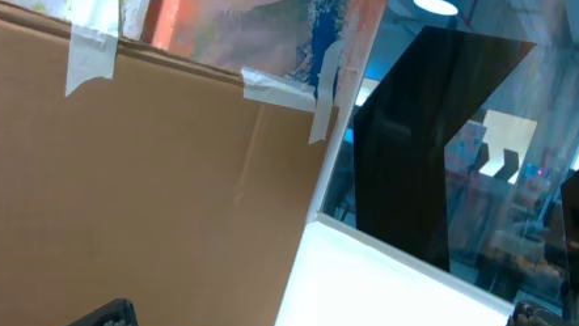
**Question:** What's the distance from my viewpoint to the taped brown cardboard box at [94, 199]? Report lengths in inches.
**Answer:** 20.9

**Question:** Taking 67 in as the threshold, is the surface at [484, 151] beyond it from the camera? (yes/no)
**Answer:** No

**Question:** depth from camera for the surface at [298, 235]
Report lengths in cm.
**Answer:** 89.0

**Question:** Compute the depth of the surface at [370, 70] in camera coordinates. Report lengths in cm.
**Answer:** 87.5

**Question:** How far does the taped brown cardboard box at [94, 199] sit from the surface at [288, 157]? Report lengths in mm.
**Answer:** 351

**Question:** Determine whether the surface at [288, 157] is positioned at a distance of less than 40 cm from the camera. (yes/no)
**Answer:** No

